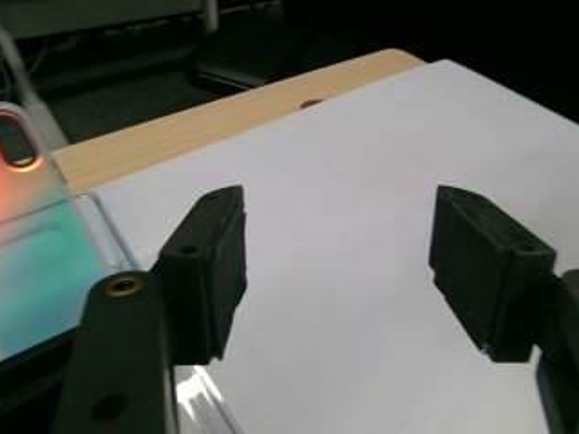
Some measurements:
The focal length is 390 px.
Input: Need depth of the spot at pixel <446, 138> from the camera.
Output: 44.3 cm
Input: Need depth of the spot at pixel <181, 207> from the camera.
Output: 34.5 cm
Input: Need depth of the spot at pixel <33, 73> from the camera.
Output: 168.5 cm
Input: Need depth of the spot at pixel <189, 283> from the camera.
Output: 7.8 cm
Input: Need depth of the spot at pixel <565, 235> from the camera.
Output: 34.9 cm
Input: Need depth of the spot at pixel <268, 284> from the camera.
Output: 29.6 cm
